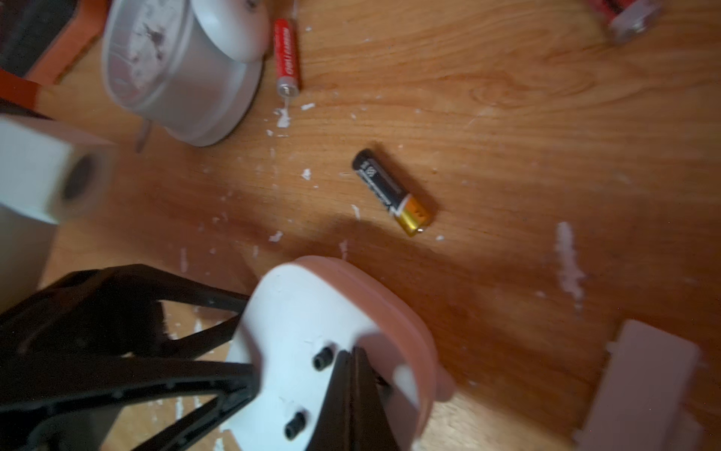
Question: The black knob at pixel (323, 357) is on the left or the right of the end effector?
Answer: Left

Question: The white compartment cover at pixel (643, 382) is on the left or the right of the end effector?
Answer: Right

